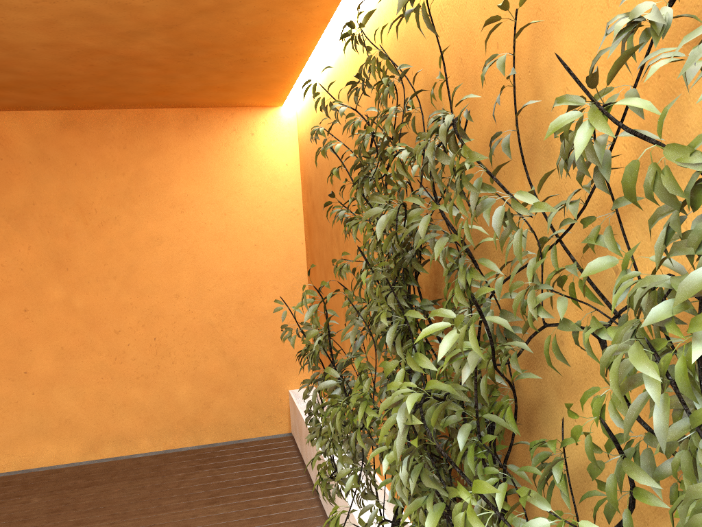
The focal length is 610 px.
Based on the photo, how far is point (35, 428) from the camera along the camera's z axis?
516 cm

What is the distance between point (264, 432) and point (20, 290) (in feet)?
7.96

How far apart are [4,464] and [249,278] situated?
256cm

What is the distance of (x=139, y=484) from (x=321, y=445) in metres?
2.95

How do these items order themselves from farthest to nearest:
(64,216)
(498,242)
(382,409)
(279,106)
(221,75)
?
(279,106)
(64,216)
(221,75)
(498,242)
(382,409)

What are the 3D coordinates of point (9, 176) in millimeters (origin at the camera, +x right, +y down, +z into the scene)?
(-2828, -723, 5031)

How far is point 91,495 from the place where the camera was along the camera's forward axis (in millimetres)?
4499

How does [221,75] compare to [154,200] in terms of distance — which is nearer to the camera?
[221,75]

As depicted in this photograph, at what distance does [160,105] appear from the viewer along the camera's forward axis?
5.15 m

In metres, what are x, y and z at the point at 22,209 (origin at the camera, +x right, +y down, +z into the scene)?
(-2.74, -0.45, 5.06)

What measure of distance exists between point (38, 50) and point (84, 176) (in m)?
1.77

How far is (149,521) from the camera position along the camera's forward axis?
13.2ft

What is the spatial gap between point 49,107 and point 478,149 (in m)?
4.26

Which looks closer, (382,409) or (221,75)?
(382,409)

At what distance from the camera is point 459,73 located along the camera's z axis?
2.04 m

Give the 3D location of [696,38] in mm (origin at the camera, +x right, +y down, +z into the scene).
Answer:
(609, -396, 1070)

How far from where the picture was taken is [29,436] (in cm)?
515

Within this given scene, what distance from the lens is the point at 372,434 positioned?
8.44ft

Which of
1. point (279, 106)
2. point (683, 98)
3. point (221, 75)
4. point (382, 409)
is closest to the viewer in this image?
point (683, 98)

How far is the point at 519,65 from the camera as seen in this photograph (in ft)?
5.45

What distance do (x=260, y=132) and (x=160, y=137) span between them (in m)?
0.87

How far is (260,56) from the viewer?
3926 mm

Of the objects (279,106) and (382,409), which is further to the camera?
(279,106)
